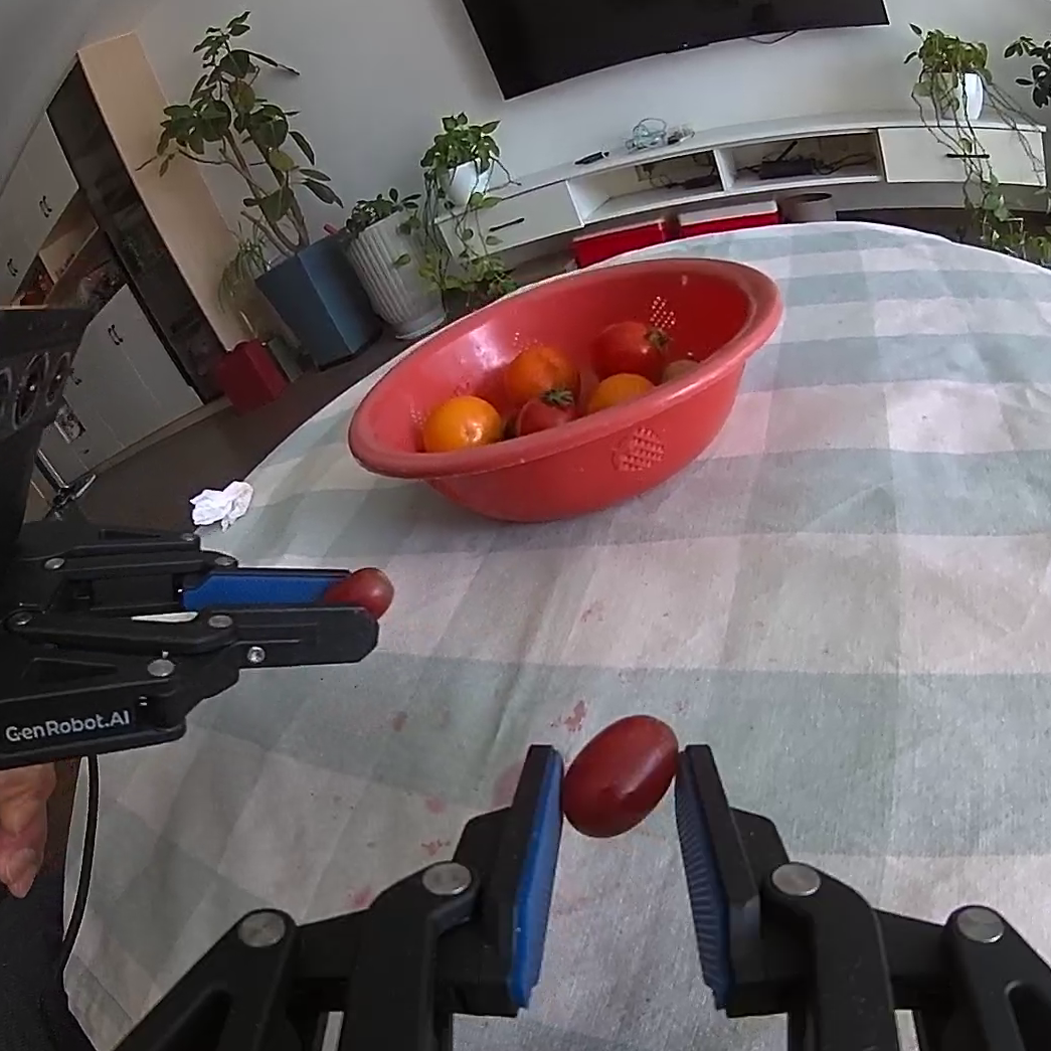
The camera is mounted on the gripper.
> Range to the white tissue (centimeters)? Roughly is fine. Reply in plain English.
36 centimeters, roughly.
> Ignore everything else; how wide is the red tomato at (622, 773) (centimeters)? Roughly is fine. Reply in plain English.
Close to 2 centimeters.
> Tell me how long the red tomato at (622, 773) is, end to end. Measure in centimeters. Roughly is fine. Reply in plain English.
I'd put the red tomato at (622, 773) at 3 centimeters.
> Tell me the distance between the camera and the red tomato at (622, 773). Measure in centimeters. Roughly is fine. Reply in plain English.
Maybe 12 centimeters.
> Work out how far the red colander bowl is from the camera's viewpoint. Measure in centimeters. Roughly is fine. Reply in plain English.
Approximately 27 centimeters.
